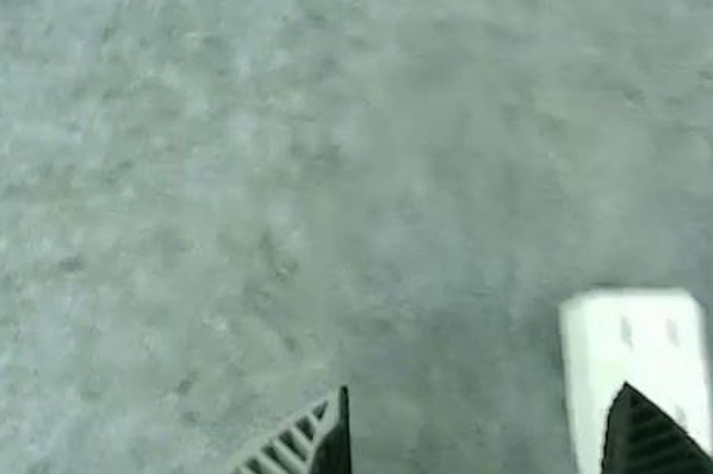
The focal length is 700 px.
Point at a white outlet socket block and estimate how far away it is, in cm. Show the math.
Position in the image: (639, 338)
Edge pixels: (568, 398), (708, 383)
Size in pixels = √((708 - 568)² + (398 - 383)²) = 141 px
Actual size ≈ 3.4 cm
Depth = focal length · actual size / size in pixels = 700 · 3.4 / 141 = 16.9 cm
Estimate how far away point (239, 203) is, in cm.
18.8
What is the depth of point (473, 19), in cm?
21.8
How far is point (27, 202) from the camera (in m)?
0.179
